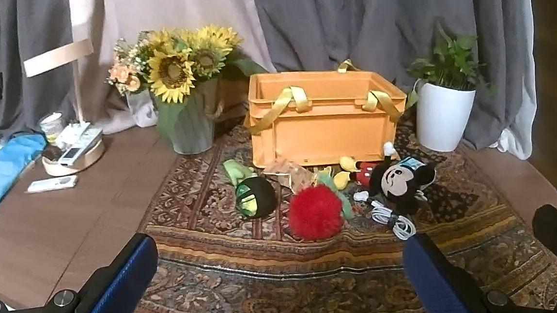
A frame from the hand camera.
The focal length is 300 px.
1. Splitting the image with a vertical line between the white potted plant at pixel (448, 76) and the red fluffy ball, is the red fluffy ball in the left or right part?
Left.
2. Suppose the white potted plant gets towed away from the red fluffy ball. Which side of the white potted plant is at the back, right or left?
Left.
